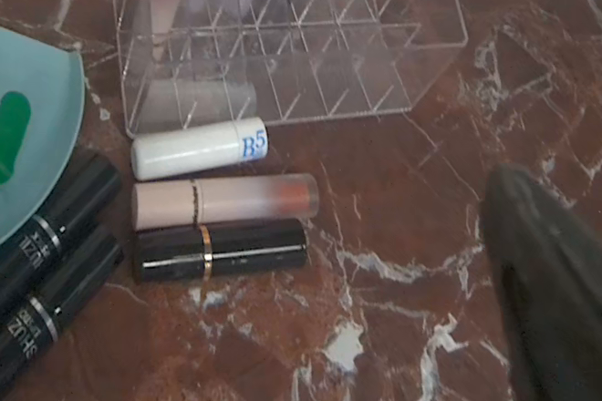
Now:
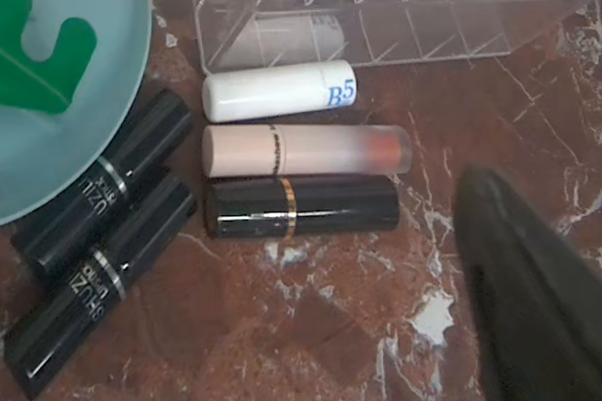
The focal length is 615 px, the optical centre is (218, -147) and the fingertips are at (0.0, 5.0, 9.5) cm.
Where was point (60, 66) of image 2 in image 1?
[1, 139]
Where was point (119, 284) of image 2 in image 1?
[51, 326]
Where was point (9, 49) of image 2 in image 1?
out of view
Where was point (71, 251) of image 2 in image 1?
[9, 299]
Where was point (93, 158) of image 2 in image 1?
[29, 215]
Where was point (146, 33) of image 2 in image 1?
[79, 107]
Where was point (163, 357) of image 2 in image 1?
[93, 395]
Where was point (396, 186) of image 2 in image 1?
[306, 228]
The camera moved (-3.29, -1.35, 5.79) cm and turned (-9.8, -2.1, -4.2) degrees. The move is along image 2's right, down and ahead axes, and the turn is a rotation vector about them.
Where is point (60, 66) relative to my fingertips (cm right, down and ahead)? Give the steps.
Match in image 1: (1, 139)
Lens distortion: small, but non-square pixels can throw off triangulation
Depth: about 24.0 cm
Right of the camera: about -6.2 cm
Down from the camera: about 7.8 cm
From the fingertips = (right, down, depth) - fingertips = (-6.2, 7.8, 24.0) - (0.0, 5.0, 9.5) = (-6.2, 2.8, 14.5) cm
If I closed now, would that point be between the fingertips? no
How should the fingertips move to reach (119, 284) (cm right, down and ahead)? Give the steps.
Match in image 1: (51, 326)
Lens distortion: small
Without the rotation = (51, 326) rotated by (9.8, 2.1, 4.2) degrees = (64, 163)
Shift in y = 163 - 284 = -121 px
Pixels from centre = 163 - (-147) = 310 px
Depth = (focal length * move down - pixels from centre * move ahead) / shift = (615 * (-1.35) - 310 * 5.79) / (-121) = (-830.25 - 1794.9) / (-121) = -2625.15 / (-121) = 21.7 cm
Right of the camera: about -3.5 cm
Down from the camera: about 14.3 cm
From the fingertips = (right, down, depth) - fingertips = (-3.5, 14.3, 21.7) - (0.0, 5.0, 9.5) = (-3.5, 9.3, 12.2) cm
If I closed now, would that point be between the fingertips? no
